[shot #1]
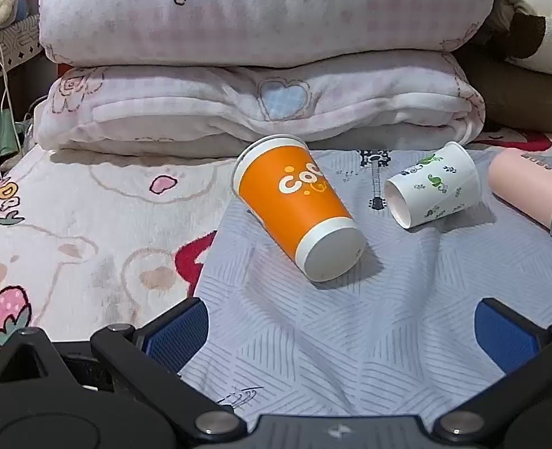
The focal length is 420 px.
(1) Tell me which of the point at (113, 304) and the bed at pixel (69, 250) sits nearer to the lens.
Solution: The point at (113, 304) sits closer.
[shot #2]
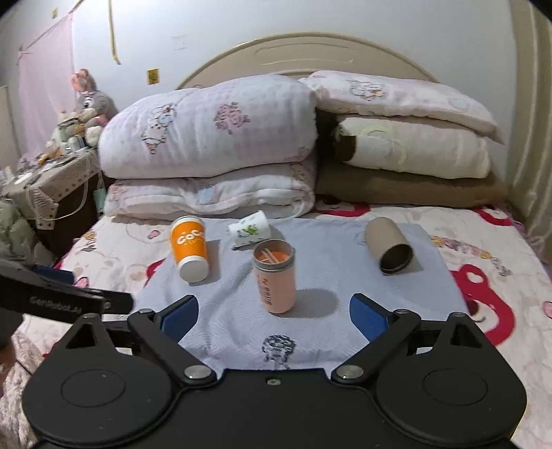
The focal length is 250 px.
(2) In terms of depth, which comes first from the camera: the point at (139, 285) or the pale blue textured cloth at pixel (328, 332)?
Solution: I'd say the pale blue textured cloth at pixel (328, 332).
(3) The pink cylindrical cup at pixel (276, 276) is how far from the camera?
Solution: It's 36 centimetres away.
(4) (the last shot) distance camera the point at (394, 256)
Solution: Around 47 centimetres.
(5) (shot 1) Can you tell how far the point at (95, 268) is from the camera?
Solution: 39 centimetres, roughly.
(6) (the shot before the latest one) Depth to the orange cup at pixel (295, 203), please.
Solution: Looks like 36 centimetres.
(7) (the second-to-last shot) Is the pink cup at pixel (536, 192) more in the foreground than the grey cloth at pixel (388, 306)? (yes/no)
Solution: no
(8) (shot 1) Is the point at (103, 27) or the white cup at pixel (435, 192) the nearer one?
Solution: The white cup at pixel (435, 192) is in front.
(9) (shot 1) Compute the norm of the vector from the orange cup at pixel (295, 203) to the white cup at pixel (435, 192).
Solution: Somewhere around 14 centimetres.
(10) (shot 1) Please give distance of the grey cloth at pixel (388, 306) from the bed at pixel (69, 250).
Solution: The distance is about 34 centimetres.
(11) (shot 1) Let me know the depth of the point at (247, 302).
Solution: 34 centimetres.
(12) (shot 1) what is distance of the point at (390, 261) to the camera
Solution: 37 centimetres, roughly.
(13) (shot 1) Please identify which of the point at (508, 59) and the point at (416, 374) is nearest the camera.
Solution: Looks like the point at (416, 374).
